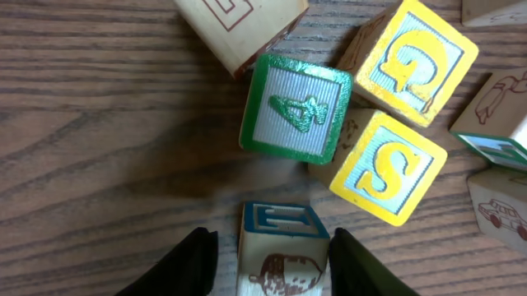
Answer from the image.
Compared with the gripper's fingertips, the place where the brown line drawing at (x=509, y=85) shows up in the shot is higher.
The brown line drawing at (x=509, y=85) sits 0.11m from the gripper's fingertips.
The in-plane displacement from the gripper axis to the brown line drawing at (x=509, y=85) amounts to 0.09m to the right and 0.05m up.
